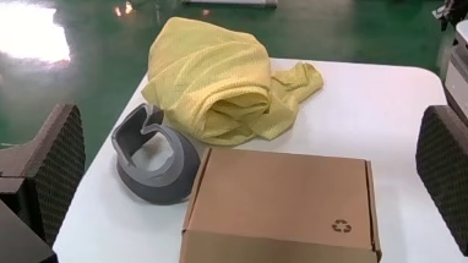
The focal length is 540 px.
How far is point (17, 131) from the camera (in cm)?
233.0
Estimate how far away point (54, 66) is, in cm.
277.8
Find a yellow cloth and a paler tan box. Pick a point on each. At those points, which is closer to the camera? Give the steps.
Yellow cloth: pixel (221, 82), depth ≈ 94.0 cm
Paler tan box: pixel (283, 211), depth ≈ 68.1 cm
Compare the depths: 68.1 < 94.0
Closer to the camera: paler tan box
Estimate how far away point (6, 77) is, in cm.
267.9
